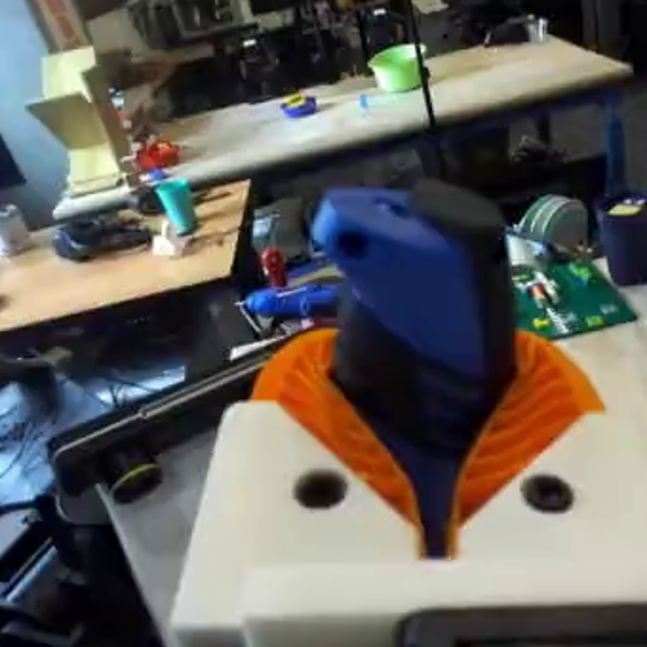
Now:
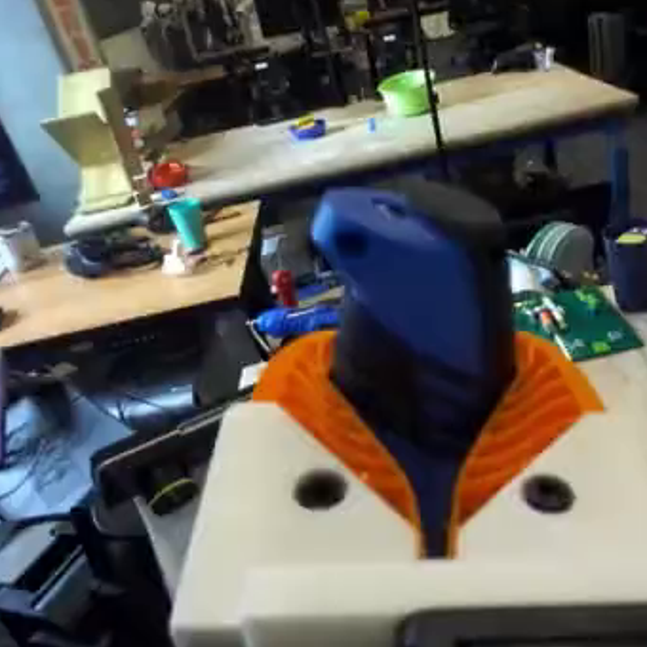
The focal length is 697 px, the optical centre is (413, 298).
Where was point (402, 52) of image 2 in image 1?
[392, 27]
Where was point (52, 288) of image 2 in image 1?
[41, 272]
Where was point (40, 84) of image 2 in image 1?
[24, 65]
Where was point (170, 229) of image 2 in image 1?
[159, 210]
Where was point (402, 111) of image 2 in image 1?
[393, 87]
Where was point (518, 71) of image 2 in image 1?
[511, 44]
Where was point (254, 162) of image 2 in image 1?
[244, 141]
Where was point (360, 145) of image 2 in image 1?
[351, 122]
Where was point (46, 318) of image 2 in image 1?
[35, 303]
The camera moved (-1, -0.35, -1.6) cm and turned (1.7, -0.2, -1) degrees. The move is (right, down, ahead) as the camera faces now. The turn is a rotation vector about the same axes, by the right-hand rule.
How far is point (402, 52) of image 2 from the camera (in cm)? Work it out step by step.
In image 1: (392, 27)
Lens distortion: small
Without the rotation = (392, 27) rotated by (-1.7, 0.2, 1) degrees = (399, 50)
Shift in x = 399 - 402 = -3 px, too small to triangulate
Depth ≈ 363.1 cm
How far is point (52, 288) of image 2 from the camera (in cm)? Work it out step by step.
In image 1: (41, 272)
Lens distortion: small
Without the rotation = (41, 272) rotated by (-1.7, 0.2, 1) degrees = (45, 286)
Shift in x = 45 - 52 = -7 px, too small to triangulate
Depth ≈ 165.2 cm
